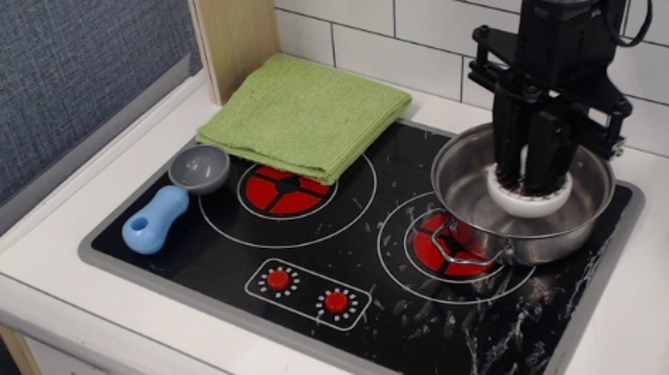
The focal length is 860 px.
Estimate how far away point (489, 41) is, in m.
0.446
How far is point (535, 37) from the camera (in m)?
0.412
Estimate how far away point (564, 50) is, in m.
0.406
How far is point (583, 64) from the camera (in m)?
0.422
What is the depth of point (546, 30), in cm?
40.4
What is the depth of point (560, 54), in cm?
40.6
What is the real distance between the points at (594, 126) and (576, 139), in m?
0.011
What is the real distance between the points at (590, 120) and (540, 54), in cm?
4.2
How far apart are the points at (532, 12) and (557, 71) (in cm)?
3.0
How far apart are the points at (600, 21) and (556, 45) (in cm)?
2.8
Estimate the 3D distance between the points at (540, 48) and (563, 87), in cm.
2.1
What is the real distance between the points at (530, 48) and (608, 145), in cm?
6.0
